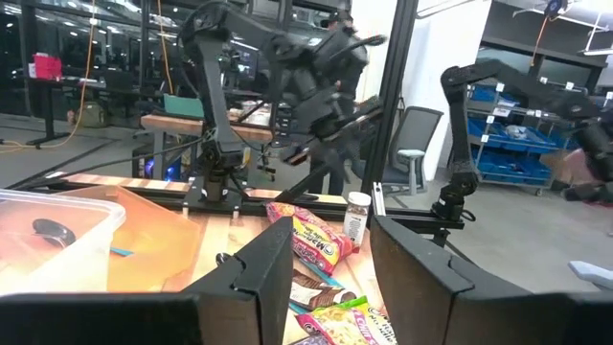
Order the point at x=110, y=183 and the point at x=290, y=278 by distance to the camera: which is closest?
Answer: That would be the point at x=290, y=278.
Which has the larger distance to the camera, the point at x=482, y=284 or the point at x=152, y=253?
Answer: The point at x=152, y=253.
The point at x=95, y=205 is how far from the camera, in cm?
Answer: I'd estimate 32 centimetres.
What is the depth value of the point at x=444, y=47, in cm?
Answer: That's 400 centimetres.
